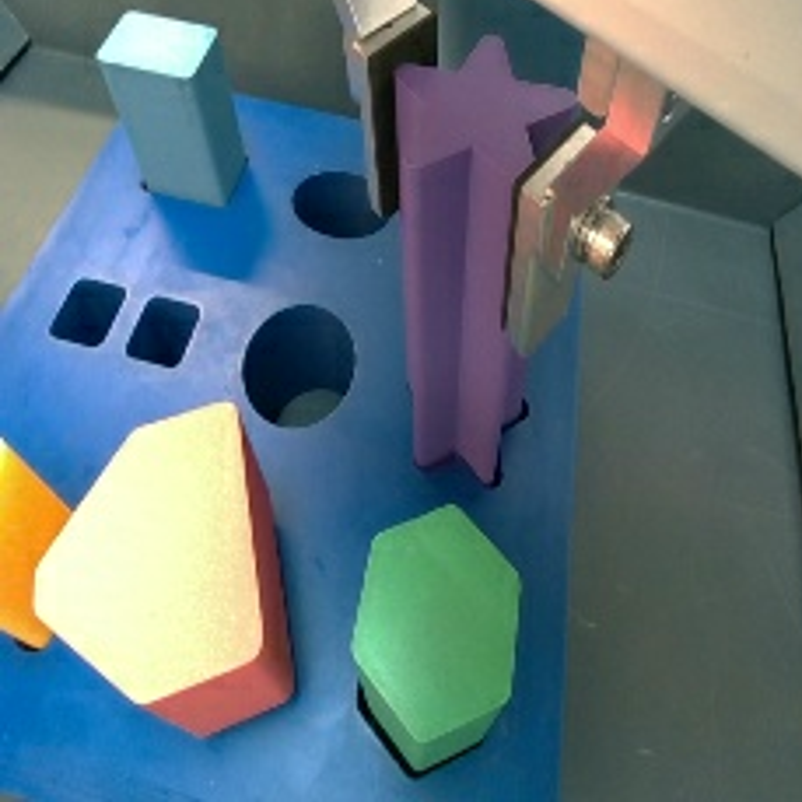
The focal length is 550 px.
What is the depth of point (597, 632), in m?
0.221
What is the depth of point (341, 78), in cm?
33.9
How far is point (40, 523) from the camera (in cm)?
15.5
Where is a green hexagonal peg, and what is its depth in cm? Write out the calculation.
Location: (436, 642)
Opposite edges: (355, 631), (512, 643)
Apparent size = sqrt((512 - 355)**2 + (643 - 631)**2) = 157 px
Physical size ~ 3.5 cm
Depth = focal length * physical size / apparent size = 550 * 3.5 / 157 = 12.3 cm
